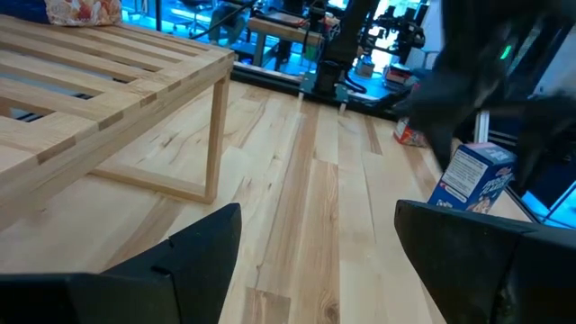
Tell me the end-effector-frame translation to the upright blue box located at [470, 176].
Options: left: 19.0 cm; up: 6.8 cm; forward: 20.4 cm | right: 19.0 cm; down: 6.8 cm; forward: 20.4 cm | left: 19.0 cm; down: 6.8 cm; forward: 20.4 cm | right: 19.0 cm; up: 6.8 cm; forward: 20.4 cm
right: 19.0 cm; down: 6.8 cm; forward: 20.4 cm

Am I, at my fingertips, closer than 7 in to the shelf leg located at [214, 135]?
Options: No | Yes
No

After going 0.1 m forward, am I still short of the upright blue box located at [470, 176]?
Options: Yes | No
Yes

